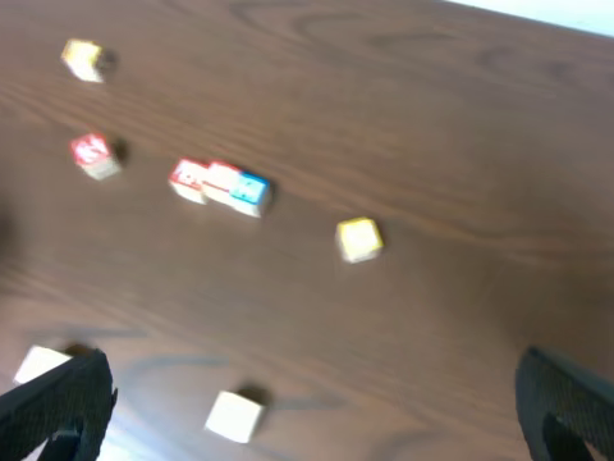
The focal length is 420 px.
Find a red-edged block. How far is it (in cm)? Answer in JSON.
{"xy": [94, 154], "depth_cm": 43.4}
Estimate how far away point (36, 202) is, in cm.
44.6
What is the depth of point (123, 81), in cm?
51.1
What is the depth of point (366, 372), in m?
0.38
